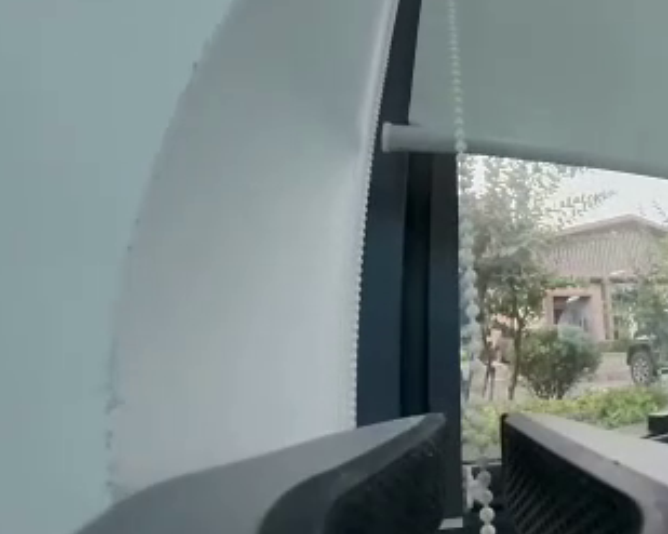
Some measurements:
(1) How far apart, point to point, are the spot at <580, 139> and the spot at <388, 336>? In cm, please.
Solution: Approximately 23.4 centimeters.
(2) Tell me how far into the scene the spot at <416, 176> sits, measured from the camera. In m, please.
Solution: Looks like 0.318 meters.
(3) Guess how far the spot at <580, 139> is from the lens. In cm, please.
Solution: That's 20.7 centimeters.
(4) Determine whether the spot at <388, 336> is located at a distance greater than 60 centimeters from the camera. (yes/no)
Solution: no
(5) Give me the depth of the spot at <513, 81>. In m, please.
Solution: I'd estimate 0.231 meters.
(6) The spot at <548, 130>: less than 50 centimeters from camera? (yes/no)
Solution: yes
